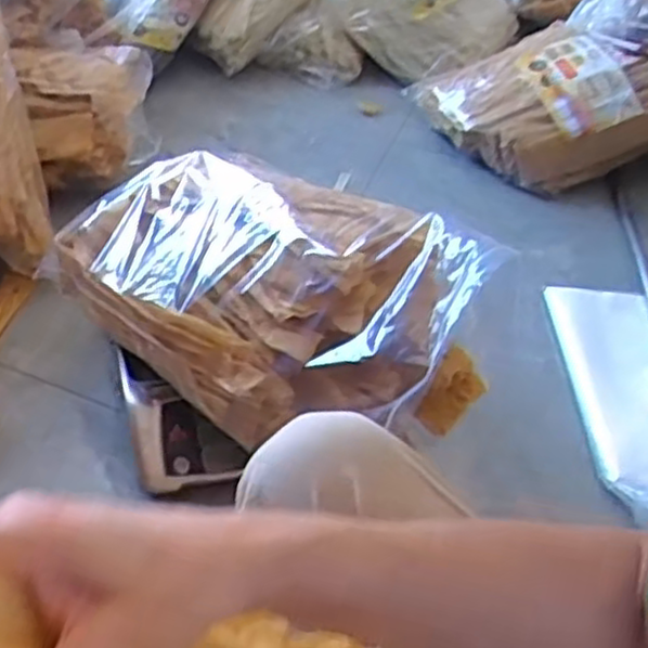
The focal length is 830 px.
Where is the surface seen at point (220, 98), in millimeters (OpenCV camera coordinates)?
(-200, -437, 1573)

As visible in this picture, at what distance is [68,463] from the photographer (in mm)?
1014

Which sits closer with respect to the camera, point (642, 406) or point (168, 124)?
point (642, 406)

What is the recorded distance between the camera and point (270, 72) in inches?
63.99

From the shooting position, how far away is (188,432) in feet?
3.13

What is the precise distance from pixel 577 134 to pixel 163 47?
0.77 m

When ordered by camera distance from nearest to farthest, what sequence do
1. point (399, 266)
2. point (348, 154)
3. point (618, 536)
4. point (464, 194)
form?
point (618, 536) → point (399, 266) → point (464, 194) → point (348, 154)

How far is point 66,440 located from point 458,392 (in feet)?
1.61

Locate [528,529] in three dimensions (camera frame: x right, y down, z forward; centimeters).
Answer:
(9.8, 9.9, 41.0)

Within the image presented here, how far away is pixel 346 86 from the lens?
161.8 centimetres

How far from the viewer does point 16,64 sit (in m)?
1.23

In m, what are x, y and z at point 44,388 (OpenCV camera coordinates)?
(-0.361, 0.084, 1.056)

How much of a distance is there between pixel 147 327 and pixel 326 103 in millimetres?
878

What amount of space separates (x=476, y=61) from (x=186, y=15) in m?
0.55

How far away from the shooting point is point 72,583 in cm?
27.1

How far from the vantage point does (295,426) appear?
1.781ft

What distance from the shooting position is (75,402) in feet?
3.45

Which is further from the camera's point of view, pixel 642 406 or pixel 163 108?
pixel 163 108

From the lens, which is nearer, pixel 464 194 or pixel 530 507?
pixel 530 507

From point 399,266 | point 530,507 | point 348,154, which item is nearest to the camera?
point 399,266

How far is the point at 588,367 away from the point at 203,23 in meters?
0.98

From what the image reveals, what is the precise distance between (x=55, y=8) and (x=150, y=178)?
2.115 feet

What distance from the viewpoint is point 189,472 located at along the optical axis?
0.95 metres
